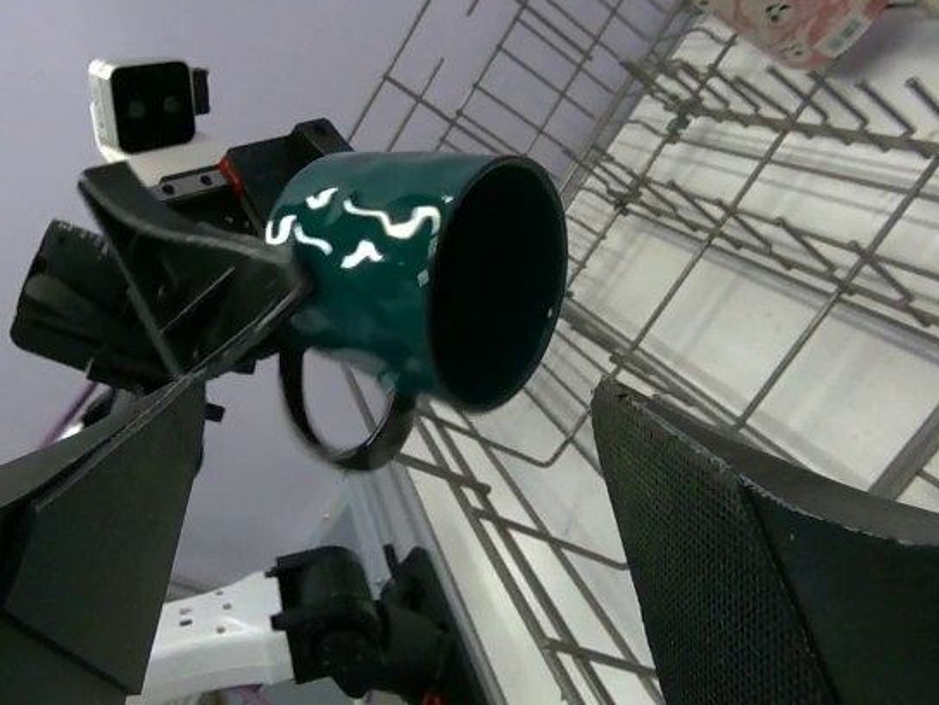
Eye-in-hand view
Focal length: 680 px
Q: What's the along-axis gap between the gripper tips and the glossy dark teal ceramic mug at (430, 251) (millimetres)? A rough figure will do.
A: 50 mm
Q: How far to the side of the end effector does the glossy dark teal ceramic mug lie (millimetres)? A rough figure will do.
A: right 10 mm
